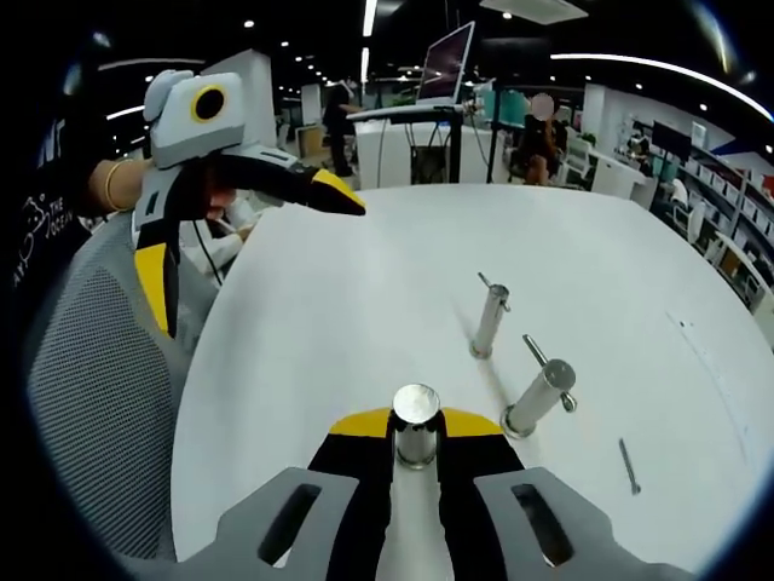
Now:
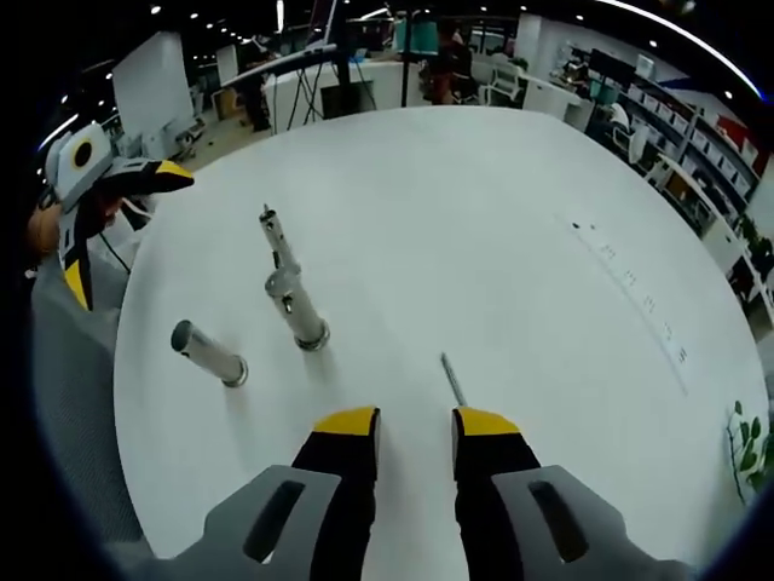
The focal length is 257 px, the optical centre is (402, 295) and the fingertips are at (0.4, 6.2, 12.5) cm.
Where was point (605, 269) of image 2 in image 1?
[703, 366]
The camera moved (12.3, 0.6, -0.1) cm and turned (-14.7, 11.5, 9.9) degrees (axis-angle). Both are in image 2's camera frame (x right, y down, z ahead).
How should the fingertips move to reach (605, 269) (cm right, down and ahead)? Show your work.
Match in image 1: (703, 366)
Lens distortion: too large to triangulate
Depth by eye ≈ 22.2 cm
Right of the camera ≈ 22.9 cm
Down from the camera ≈ -3.0 cm
Offset = (right, down, depth) - fingertips = (22.9, -3.0, 22.2) - (0.4, 6.2, 12.5) = (22.5, -9.2, 9.7) cm
Between the fingers? no
